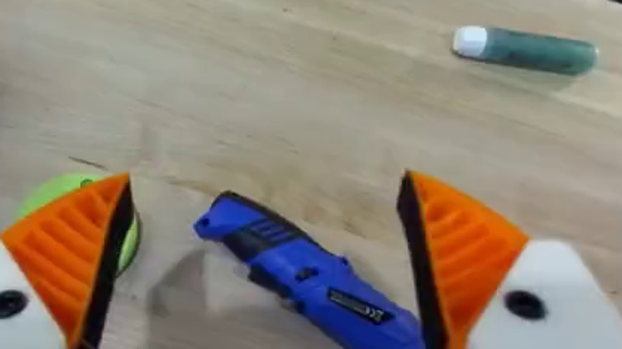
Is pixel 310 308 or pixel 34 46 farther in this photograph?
pixel 34 46

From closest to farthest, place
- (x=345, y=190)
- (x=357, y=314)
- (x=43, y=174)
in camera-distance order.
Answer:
1. (x=357, y=314)
2. (x=43, y=174)
3. (x=345, y=190)

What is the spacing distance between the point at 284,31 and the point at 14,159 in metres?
0.261

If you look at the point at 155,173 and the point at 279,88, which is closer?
the point at 155,173

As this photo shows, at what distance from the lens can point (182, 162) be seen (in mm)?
445

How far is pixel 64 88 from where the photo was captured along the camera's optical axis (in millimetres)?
441

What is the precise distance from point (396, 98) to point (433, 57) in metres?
0.061

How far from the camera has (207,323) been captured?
41.5 cm

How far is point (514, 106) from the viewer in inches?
21.00

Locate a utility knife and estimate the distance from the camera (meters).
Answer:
[314, 284], 0.369 meters

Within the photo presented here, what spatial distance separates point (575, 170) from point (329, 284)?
0.946ft

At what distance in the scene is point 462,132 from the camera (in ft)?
1.680

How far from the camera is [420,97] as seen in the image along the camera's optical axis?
514 millimetres

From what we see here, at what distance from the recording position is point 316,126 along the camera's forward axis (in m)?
0.482

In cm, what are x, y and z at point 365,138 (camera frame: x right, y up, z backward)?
(4.7, 3.2, -48.9)

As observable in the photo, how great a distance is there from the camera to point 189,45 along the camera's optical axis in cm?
47.7

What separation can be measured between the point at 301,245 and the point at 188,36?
0.224 meters

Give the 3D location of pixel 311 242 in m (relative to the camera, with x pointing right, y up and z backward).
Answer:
(0.000, -0.049, -0.394)
